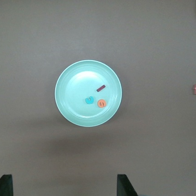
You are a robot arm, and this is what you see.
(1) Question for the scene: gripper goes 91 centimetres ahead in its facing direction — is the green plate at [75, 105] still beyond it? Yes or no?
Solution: No.
